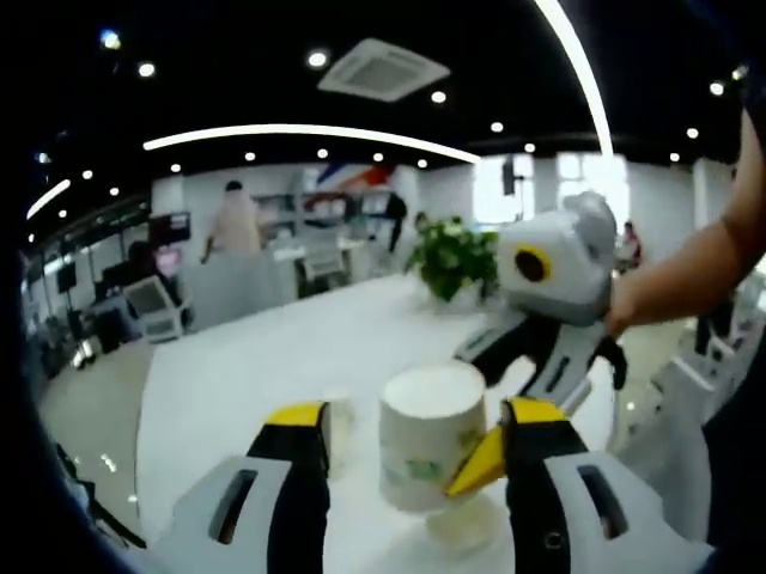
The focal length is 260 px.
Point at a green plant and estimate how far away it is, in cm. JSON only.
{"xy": [455, 257], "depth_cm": 76.6}
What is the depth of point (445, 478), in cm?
10.4
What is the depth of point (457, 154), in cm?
516.0
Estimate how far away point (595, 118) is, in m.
2.04
